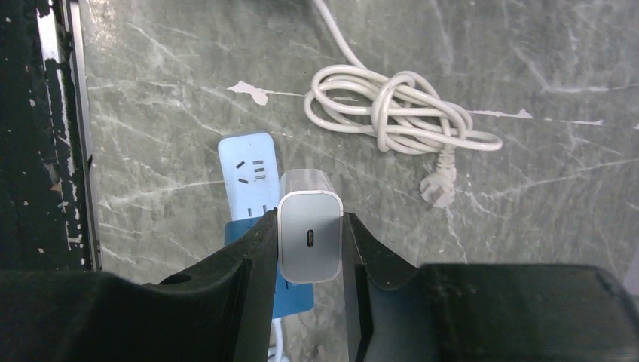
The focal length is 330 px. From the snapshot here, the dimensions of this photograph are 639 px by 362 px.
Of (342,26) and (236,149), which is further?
(342,26)

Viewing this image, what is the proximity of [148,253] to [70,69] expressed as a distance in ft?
0.52

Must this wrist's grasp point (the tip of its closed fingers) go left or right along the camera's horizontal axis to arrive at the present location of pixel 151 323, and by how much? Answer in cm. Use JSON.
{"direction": "left", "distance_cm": 1.8}

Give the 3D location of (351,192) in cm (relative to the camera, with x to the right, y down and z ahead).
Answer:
(2.6, 1.3, 33.0)

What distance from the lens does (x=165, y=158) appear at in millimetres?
272

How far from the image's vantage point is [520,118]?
36.3cm

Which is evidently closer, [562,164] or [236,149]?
[236,149]

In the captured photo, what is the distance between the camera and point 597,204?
17.36 inches

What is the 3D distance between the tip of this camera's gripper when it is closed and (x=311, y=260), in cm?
1.9

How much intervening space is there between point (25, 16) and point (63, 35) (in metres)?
0.02

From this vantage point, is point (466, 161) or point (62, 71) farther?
point (466, 161)

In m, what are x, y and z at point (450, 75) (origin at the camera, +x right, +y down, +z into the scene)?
(0.124, -0.103, 0.324)

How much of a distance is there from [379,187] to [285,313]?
156mm

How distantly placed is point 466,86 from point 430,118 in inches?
1.93

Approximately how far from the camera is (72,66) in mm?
237

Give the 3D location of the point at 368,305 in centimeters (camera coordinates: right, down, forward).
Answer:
(1.0, 3.0, 7.6)

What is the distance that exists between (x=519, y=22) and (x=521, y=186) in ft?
0.60

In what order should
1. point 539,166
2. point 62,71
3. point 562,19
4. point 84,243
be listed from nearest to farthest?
point 62,71 → point 84,243 → point 562,19 → point 539,166

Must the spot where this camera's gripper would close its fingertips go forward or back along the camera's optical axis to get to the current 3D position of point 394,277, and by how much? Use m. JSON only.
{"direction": "back", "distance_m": 0.073}

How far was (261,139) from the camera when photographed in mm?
263

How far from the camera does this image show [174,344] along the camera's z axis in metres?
0.05

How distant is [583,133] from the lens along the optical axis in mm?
397

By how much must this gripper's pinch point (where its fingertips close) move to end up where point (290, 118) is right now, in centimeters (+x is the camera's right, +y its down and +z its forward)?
(-2.5, -7.3, 14.2)

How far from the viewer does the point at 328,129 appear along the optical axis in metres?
0.29

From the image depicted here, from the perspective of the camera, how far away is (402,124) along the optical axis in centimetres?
30.4

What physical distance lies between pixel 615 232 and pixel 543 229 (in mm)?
141

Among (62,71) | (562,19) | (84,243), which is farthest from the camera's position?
(562,19)
